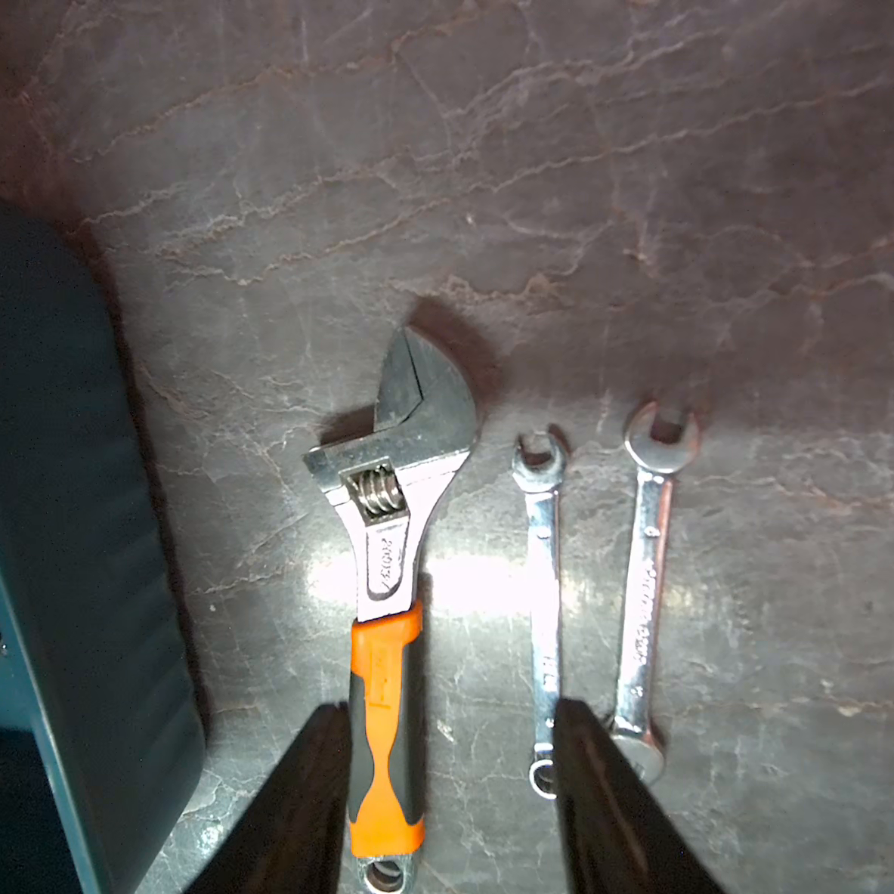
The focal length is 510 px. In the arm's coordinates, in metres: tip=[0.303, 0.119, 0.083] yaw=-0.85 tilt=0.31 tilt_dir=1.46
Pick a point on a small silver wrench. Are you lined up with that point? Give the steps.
Small silver wrench: at (662, 458)
Where the gripper would land: (498, 559)
Gap right in the image ≈ 0.046 m
Gap up in the image ≈ 0.036 m
Image right, in the arm's axes = (cos(yaw), sin(yaw)) = (cos(-0.85), sin(-0.85)) = (0.660, -0.751)
Image up, in the arm's axes = (-sin(yaw), cos(yaw)) = (0.751, 0.660)
Move = gap right × image right + gap up × image up = 0.046 × (0.660, -0.751) + 0.036 × (0.751, 0.660) = (0.057, -0.011) m
Target = tip + move = (0.303, 0.119) + (0.057, -0.011) = (0.360, 0.108) m
Distance to move = √(0.057² + (-0.011)²) = 0.058 m
Lined up (within 0.02 m)? 0.058 ≥ 0.02, so no
